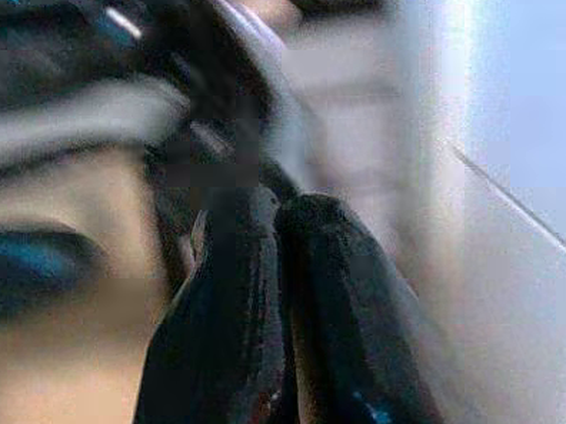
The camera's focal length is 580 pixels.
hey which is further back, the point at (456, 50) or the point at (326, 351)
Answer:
point at (456, 50)
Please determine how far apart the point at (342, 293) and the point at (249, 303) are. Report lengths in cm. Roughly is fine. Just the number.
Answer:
1
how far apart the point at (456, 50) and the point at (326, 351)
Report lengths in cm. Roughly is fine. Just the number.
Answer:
26
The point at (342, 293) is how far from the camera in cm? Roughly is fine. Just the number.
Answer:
7
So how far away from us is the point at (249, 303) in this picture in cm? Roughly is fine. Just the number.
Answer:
6
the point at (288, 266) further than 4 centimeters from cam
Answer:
Yes.
